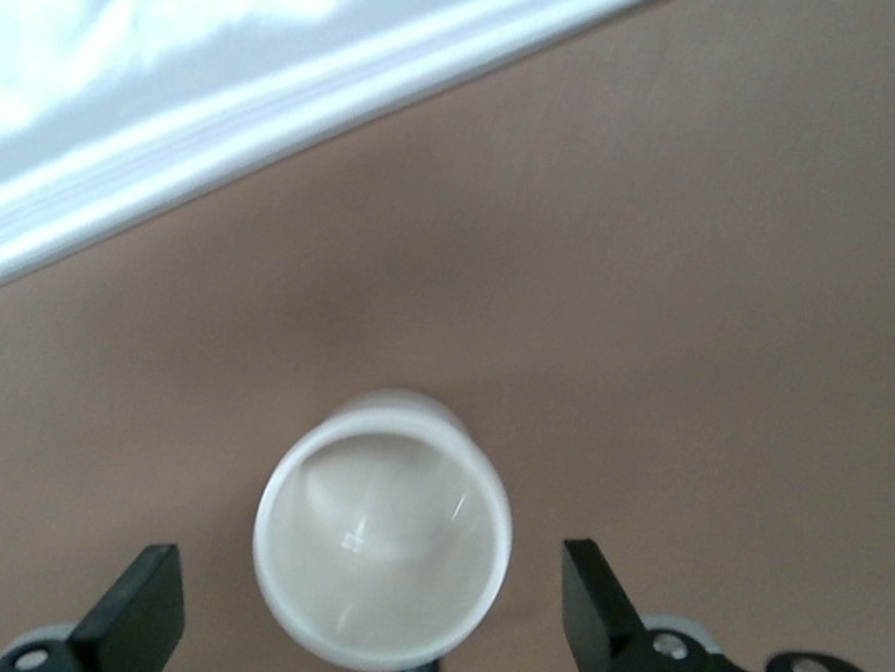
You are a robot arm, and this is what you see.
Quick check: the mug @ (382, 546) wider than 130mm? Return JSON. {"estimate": false}
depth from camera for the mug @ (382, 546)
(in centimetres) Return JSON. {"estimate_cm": 30.5}
